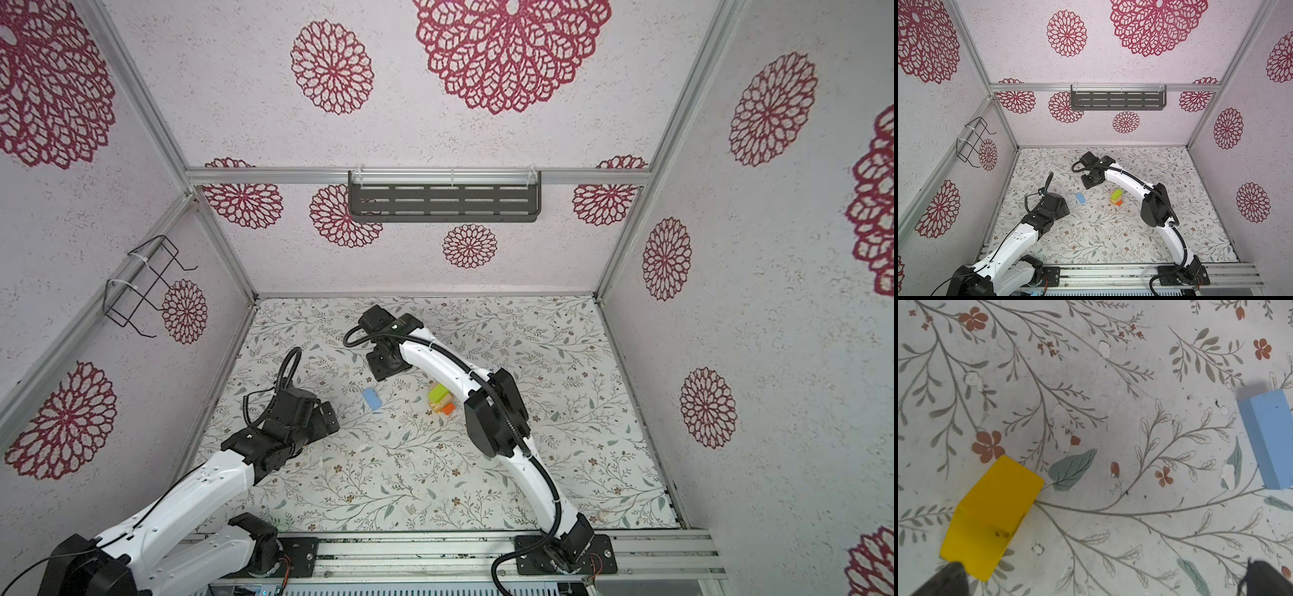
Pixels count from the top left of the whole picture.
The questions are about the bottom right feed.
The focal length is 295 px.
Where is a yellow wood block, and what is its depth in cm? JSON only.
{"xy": [993, 517], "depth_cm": 14.2}
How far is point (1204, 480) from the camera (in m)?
0.198
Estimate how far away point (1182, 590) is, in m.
0.180
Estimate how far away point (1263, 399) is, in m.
0.204
